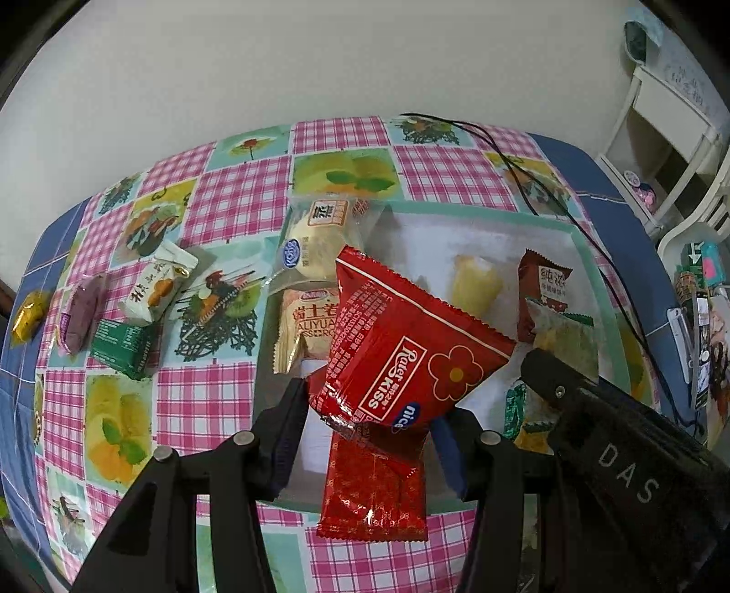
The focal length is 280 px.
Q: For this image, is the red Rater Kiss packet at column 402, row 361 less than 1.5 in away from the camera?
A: no
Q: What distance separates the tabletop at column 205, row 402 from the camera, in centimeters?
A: 18.4
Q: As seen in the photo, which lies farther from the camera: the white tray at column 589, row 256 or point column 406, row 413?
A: white tray at column 589, row 256
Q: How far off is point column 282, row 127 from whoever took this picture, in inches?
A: 12.9
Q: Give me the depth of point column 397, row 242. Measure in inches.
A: 9.4
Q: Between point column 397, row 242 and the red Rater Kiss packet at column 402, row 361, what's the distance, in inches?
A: 6.7
